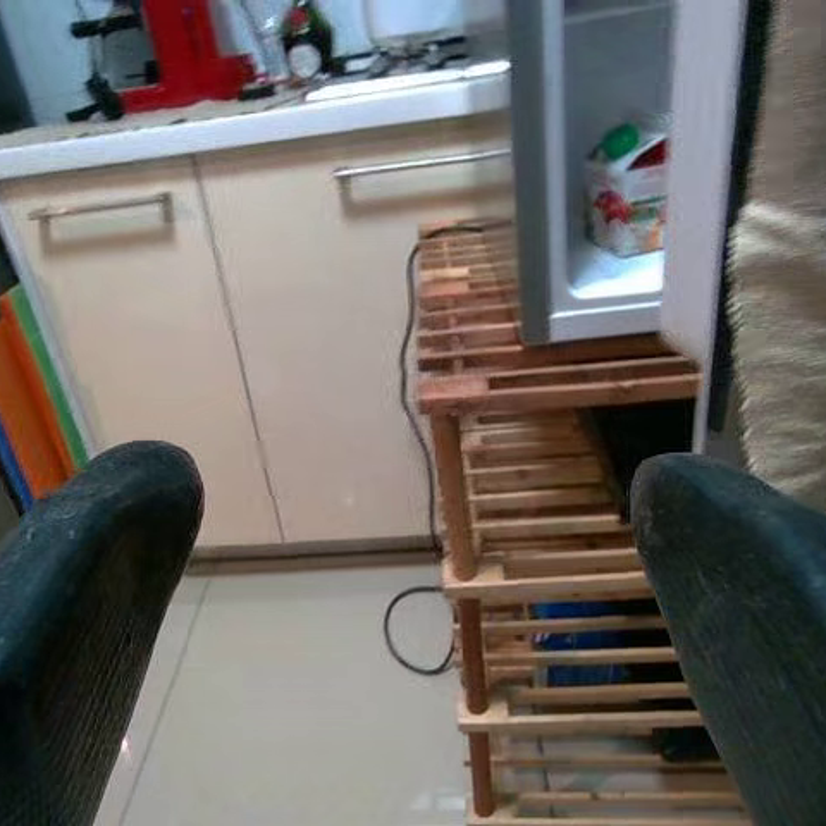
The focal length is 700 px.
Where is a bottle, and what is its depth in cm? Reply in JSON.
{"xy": [308, 33], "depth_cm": 115.9}
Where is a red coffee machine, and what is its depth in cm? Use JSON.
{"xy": [193, 73], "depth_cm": 113.9}
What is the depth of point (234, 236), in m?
0.954
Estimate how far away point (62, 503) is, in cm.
7.5
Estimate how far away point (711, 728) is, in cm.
8.4
